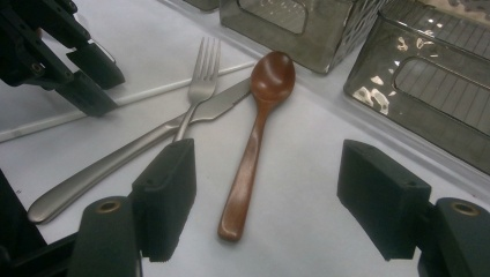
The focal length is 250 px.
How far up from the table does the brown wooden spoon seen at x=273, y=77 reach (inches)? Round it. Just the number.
1

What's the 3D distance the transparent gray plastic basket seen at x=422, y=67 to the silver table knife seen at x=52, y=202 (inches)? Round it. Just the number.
11

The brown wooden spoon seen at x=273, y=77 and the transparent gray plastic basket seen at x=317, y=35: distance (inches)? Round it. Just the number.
2

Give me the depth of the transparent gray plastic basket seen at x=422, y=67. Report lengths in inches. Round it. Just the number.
7

